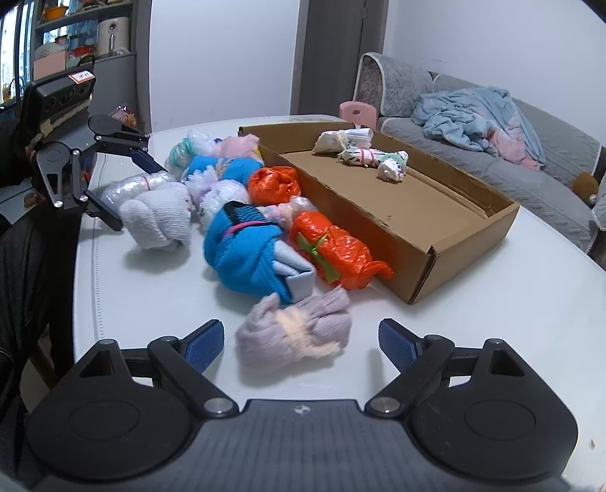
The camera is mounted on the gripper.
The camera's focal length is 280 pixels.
Depth comparison of the box located at [424, 223] and the point at [489, 105]: the farther is the point at [489, 105].
Along the camera's viewing axis, the point at [401, 111] is 1.335 meters out.
The straight-line distance between the box located at [424, 223] and the point at [489, 105] is 1.426 meters.
The z-distance from the camera to the point at [228, 88] is 1.256 meters.
The estimated depth of the point at [397, 78] from the camera is 1.206 meters.
The distance from the camera to the point at [442, 101] minus the distance to the point at [456, 270] comes out to 0.966 meters.
